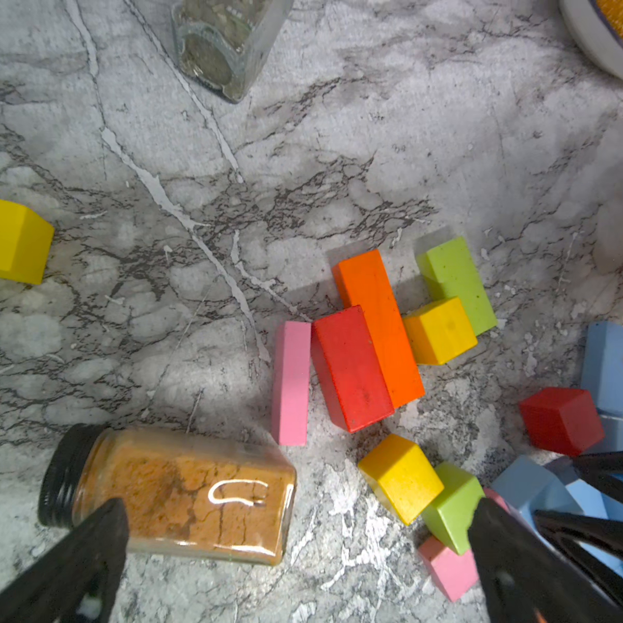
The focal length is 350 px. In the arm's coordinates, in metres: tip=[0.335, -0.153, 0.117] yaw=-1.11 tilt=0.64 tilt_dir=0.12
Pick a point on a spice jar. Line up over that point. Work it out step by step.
Spice jar: pixel (181, 497)
Going straight down, the gripper lands at: (255, 450)
Gap right in the image ≈ -0.033 m
Gap up in the image ≈ -0.014 m
Image right, in the arm's axes = (cos(yaw), sin(yaw)) = (cos(-1.11), sin(-1.11)) = (0.445, -0.896)
Image up, in the arm's axes = (-sin(yaw), cos(yaw)) = (0.896, 0.445)
Move = gap right × image right + gap up × image up = -0.033 × (0.445, -0.896) + (-0.014) × (0.896, 0.445) = (-0.027, 0.023) m
New position = tip + move = (0.335, -0.153) + (-0.027, 0.023) = (0.308, -0.130) m
Length of the move = √((-0.027)² + 0.023²) = 0.035 m
Lined up before the move (within 0.02 m)? 0.035 ≥ 0.02, so no
